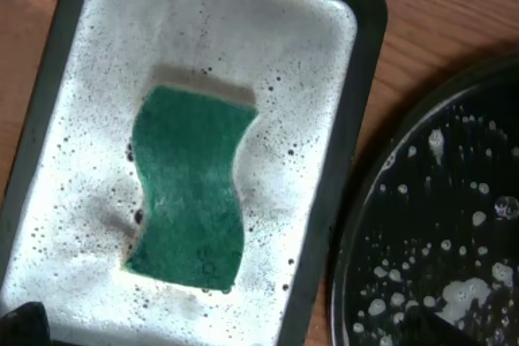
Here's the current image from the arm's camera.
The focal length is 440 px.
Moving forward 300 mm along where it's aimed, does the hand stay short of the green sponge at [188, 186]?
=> No
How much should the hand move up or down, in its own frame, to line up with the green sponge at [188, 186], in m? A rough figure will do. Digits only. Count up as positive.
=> -0.05
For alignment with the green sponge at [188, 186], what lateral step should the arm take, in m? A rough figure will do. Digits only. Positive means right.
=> -0.02
